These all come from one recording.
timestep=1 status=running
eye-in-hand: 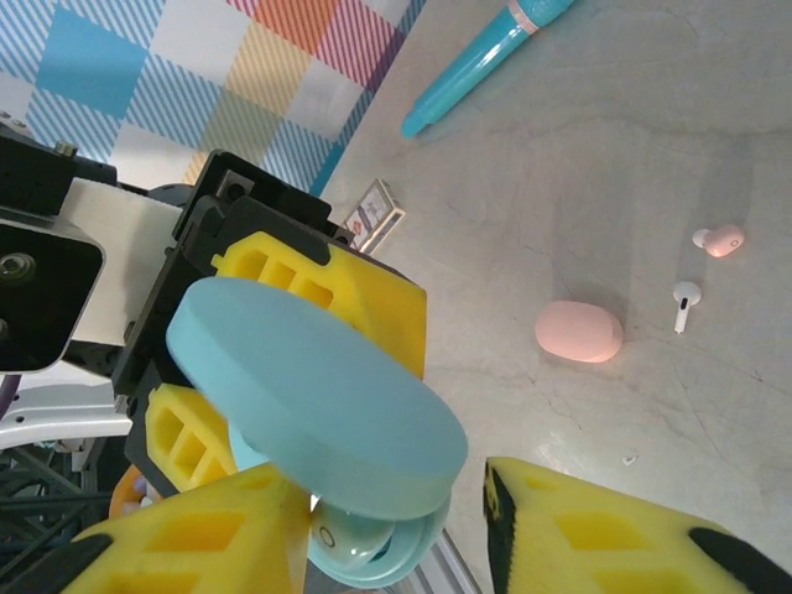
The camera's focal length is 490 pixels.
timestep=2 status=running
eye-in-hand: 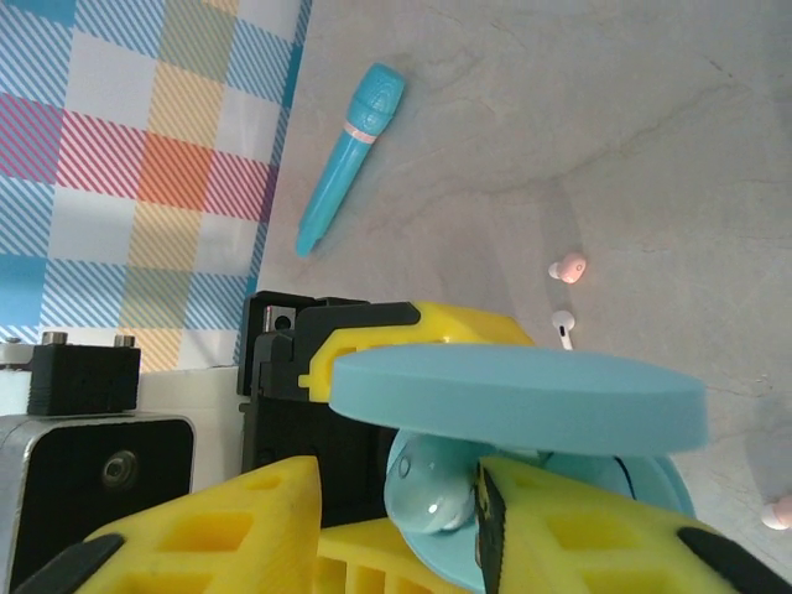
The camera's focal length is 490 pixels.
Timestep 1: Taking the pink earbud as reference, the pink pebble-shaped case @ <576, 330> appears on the left side in the photo.
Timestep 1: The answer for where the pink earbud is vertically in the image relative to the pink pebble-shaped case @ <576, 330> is up.
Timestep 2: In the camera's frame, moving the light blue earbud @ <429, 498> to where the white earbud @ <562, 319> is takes 11.6 cm right, 2.5 cm up and 25.3 cm forward.
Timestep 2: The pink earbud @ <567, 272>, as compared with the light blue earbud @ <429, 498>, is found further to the right in the image.
